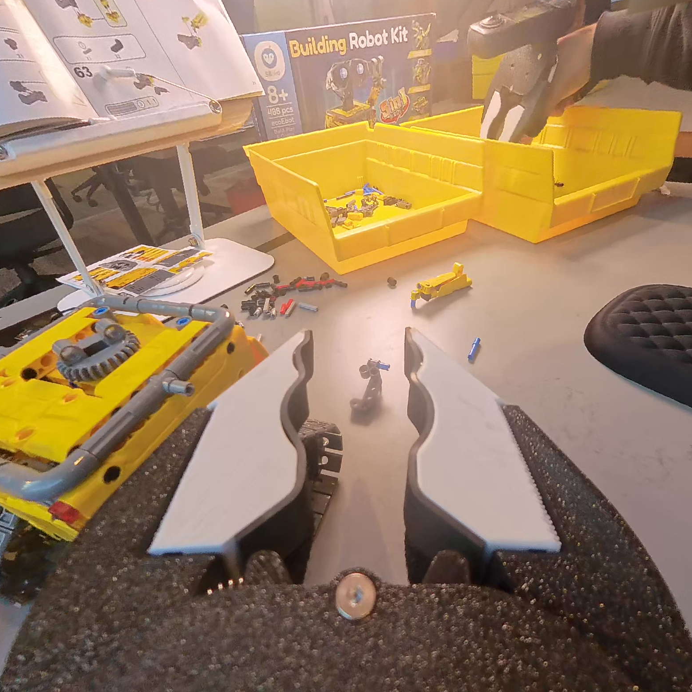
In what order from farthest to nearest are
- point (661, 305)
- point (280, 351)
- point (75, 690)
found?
1. point (661, 305)
2. point (280, 351)
3. point (75, 690)

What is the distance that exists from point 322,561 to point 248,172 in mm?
2798

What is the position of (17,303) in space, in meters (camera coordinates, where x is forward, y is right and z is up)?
(0.475, -0.406, 0.049)

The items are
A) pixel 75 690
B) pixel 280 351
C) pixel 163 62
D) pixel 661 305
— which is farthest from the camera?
pixel 163 62

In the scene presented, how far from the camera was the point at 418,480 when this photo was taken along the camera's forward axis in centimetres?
7.2

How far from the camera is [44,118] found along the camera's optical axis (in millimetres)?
292

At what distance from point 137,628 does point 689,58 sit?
604mm

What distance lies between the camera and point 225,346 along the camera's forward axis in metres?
0.157

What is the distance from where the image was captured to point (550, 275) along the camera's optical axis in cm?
36.8

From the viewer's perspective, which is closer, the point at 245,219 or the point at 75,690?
the point at 75,690

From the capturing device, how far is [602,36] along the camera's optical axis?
412 mm

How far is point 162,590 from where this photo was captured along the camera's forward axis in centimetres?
5.5

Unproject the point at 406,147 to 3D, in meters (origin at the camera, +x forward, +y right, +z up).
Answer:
(0.541, 0.092, 0.288)

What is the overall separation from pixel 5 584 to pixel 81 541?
167mm

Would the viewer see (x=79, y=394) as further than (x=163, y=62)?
No

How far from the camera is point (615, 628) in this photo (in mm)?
47

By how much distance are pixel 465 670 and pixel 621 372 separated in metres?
0.279

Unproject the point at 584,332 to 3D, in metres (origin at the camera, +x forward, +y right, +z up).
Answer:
(0.291, 0.202, 0.010)

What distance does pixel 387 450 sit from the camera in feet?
0.745

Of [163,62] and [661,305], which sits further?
[163,62]

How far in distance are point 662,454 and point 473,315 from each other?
177 millimetres

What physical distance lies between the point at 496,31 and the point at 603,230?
251 millimetres

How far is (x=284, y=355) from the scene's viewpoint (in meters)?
0.117
